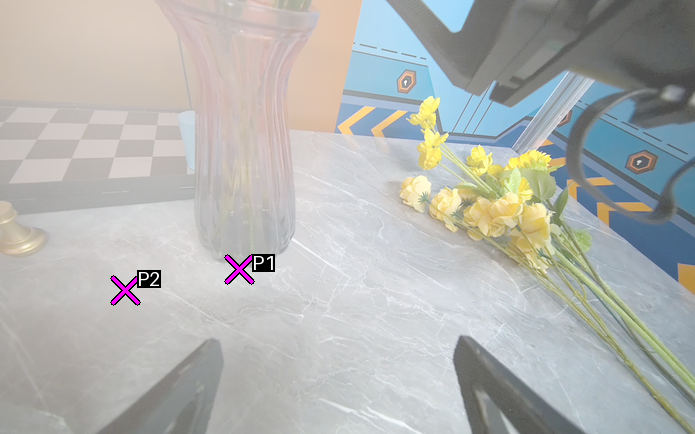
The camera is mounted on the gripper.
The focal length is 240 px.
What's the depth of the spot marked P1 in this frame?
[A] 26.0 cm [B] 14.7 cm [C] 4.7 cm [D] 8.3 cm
[A] 26.0 cm
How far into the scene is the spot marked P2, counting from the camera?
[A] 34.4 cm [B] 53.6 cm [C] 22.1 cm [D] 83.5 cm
[C] 22.1 cm
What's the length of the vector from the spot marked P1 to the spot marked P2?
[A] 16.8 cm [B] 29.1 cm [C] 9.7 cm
[C] 9.7 cm
